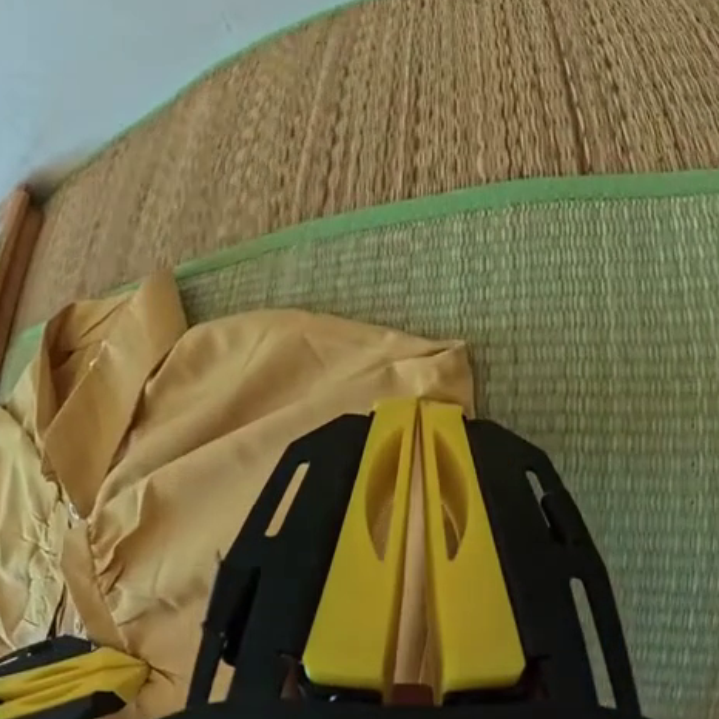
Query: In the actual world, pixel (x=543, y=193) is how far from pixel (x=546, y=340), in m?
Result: Approximately 0.072 m.
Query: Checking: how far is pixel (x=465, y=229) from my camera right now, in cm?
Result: Approximately 19.7 cm.
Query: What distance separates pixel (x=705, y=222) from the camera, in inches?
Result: Approximately 5.6 in.
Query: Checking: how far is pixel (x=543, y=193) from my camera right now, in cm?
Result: Approximately 18.2 cm.
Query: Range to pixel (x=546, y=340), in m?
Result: Approximately 0.163 m.
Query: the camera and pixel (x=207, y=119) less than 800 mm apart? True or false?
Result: True.
